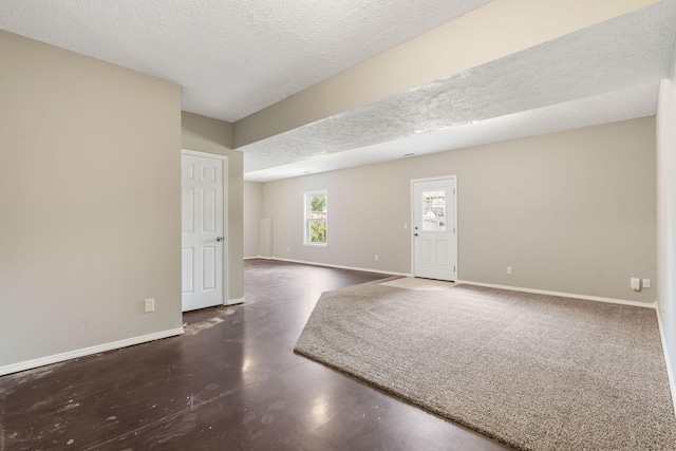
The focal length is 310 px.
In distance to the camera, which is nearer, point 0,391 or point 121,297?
point 0,391

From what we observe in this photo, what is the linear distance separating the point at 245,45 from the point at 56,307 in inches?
103

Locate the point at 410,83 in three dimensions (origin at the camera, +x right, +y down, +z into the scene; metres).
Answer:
(0.59, -1.15, 2.54)

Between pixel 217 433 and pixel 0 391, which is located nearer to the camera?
pixel 217 433

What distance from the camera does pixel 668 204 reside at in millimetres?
2424

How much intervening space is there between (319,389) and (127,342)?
1970mm

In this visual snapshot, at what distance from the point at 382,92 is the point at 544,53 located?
1.17 m

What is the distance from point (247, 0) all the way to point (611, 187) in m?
5.04

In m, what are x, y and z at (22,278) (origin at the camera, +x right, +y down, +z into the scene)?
(-2.43, 0.41, 2.42)

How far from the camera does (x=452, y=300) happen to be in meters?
4.55

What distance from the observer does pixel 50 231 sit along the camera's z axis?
2.53 meters

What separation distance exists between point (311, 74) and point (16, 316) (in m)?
3.14

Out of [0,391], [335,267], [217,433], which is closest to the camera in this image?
[217,433]

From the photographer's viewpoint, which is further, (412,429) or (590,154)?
(590,154)

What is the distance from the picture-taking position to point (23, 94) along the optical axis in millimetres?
2438

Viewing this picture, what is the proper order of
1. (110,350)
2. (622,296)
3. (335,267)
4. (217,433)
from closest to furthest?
(217,433), (110,350), (622,296), (335,267)

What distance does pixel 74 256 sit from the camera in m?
2.64

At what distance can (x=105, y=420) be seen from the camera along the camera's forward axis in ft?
5.89

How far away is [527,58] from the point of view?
213 centimetres

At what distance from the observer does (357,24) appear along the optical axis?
229 centimetres

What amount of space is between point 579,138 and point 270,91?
4424 mm

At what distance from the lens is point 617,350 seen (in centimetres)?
275

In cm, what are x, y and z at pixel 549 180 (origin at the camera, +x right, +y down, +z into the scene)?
(327, -70, 485)
